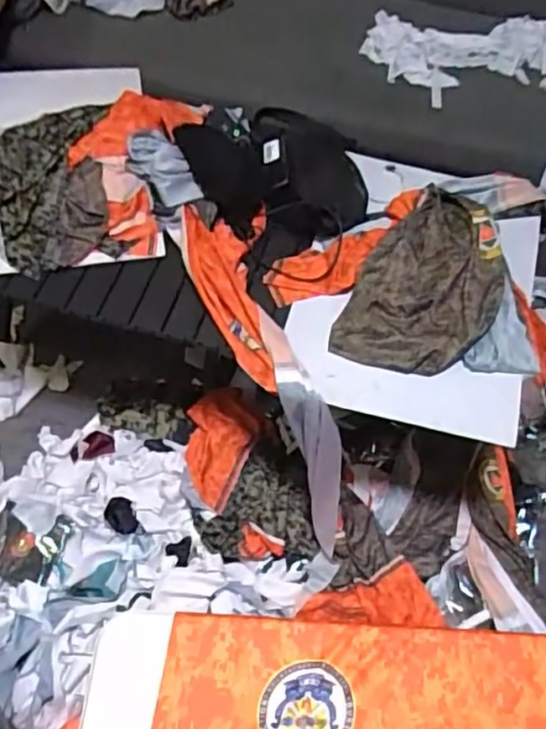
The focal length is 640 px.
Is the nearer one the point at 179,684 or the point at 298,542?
the point at 179,684

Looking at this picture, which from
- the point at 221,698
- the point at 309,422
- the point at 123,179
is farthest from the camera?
the point at 123,179

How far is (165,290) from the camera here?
122.9cm

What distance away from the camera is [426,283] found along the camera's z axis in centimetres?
114.7

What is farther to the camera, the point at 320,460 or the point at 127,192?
the point at 127,192

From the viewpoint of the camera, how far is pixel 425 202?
122.7 cm

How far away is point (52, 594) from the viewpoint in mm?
1257

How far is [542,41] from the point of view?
5.598 ft

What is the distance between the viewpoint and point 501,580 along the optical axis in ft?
4.08

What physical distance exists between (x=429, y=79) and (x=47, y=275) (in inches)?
40.79

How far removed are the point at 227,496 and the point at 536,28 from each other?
1.40 metres

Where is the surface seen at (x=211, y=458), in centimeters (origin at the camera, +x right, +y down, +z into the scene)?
(-13.1, 21.8, 138.8)

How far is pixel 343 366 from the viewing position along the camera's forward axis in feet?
3.67

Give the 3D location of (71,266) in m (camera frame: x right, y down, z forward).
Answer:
(-0.356, -0.156, 1.234)

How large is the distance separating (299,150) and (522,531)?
3.118 feet

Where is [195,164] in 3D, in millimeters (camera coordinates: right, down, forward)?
(-135, -344, 1276)

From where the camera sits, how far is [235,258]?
1199 millimetres

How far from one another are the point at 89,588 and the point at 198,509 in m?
0.27

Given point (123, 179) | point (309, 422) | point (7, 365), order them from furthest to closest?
1. point (7, 365)
2. point (123, 179)
3. point (309, 422)

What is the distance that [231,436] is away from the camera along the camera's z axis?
4.639 ft

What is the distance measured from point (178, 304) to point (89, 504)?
48.1 centimetres

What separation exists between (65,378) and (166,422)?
331 millimetres
